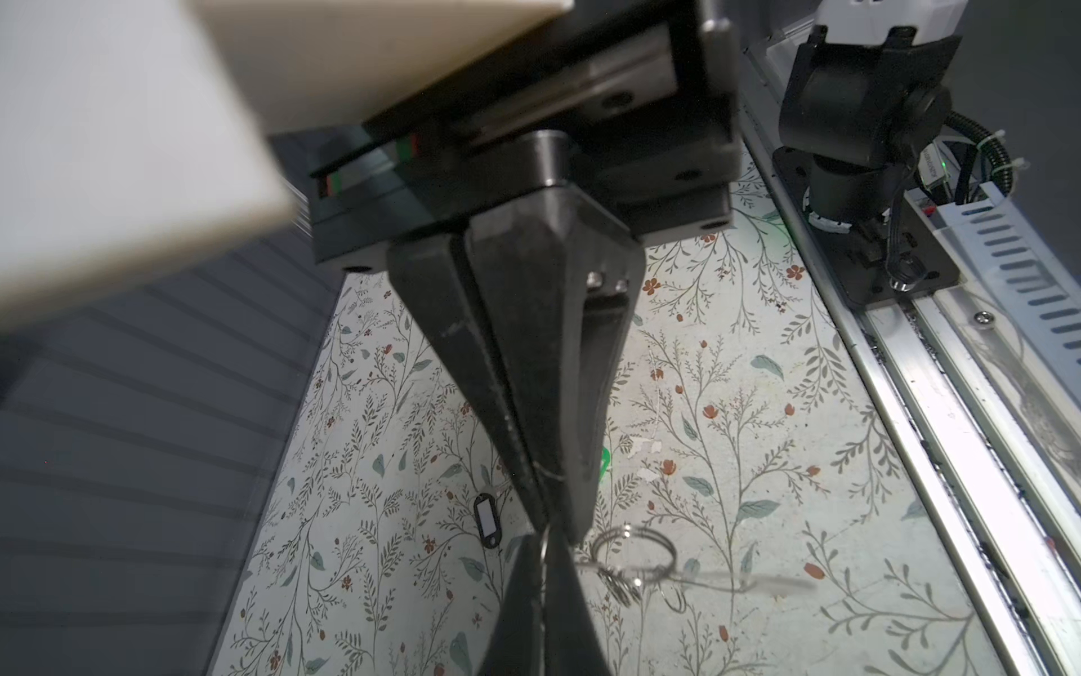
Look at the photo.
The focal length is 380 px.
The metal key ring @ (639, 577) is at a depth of 293 mm.
